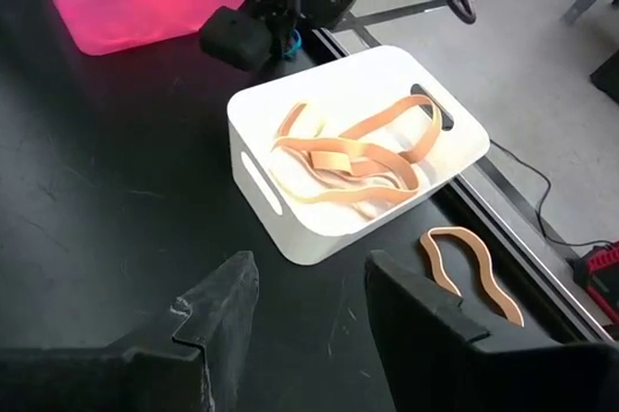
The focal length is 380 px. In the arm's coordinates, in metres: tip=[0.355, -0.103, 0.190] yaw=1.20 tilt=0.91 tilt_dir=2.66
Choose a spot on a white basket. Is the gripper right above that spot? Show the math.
White basket: pixel (353, 86)
Going straight down, the gripper lands at: (257, 370)
Gap right in the picture ≈ 0.078 m
Gap up in the picture ≈ 0.243 m
Picture right, in the arm's axes = (cos(yaw), sin(yaw)) = (cos(1.20), sin(1.20)) = (0.362, 0.932)
Picture up, in the arm's axes = (-sin(yaw), cos(yaw)) = (-0.932, 0.362)
Move = gap right * picture right + gap up * picture up = 0.078 * (0.362, 0.932) + 0.243 * (-0.932, 0.362) = (-0.198, 0.161) m
Target = tip + move = (0.355, -0.103) + (-0.198, 0.161) = (0.157, 0.058) m
Distance to move = sqrt((-0.198)^2 + 0.161^2) = 0.255 m
Lined up (within 0.02 m)? 0.255 >= 0.02, so no
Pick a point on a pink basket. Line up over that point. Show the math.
Pink basket: pixel (113, 24)
Going straight down, the gripper lands at: (257, 370)
Gap right in the picture ≈ -0.170 m
Gap up in the picture ≈ 0.337 m
Picture right, in the arm's axes = (cos(yaw), sin(yaw)) = (cos(1.20), sin(1.20)) = (0.362, 0.932)
Picture up, in the arm's axes = (-sin(yaw), cos(yaw)) = (-0.932, 0.362)
Move = gap right * picture right + gap up * picture up = -0.170 * (0.362, 0.932) + 0.337 * (-0.932, 0.362) = (-0.376, -0.036) m
Target = tip + move = (0.355, -0.103) + (-0.376, -0.036) = (-0.021, -0.139) m
Distance to move = sqrt((-0.376)^2 + (-0.036)^2) = 0.378 m
Lined up before moving (within 0.02 m)? 0.378 >= 0.02, so no
